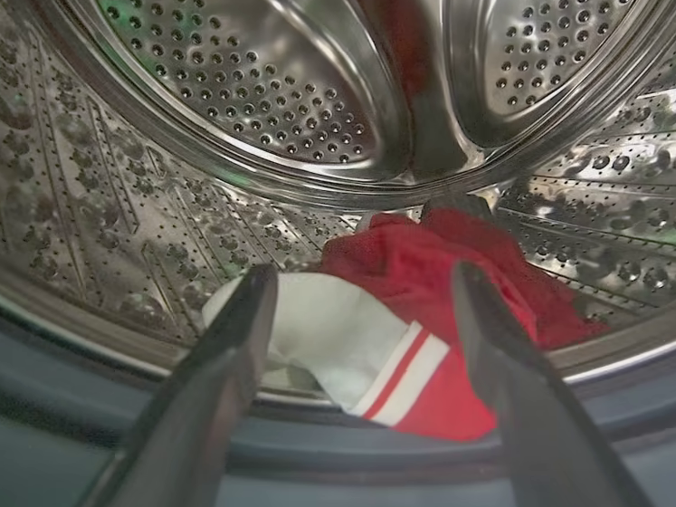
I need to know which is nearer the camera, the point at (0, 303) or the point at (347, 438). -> the point at (0, 303)
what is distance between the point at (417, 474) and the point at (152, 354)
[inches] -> ~4.3 inches
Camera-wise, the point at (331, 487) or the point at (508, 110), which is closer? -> the point at (331, 487)
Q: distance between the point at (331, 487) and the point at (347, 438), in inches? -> ~0.7 inches
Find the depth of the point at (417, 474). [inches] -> ~6.6 inches
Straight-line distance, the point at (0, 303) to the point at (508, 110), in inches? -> ~16.3 inches
